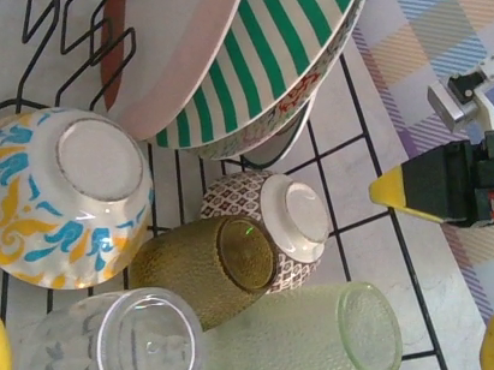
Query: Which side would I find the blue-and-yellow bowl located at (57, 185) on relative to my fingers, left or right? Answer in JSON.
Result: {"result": "left"}
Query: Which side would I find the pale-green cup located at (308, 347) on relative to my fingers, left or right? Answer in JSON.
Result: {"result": "right"}
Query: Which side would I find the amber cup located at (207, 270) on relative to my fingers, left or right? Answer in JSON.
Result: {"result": "left"}
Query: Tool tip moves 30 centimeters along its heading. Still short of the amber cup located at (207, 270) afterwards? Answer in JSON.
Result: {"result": false}
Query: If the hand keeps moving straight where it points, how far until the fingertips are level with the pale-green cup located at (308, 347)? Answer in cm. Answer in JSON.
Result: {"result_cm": 12.9}
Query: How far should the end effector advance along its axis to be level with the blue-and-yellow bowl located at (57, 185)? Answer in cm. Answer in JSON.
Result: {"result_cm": 14.9}
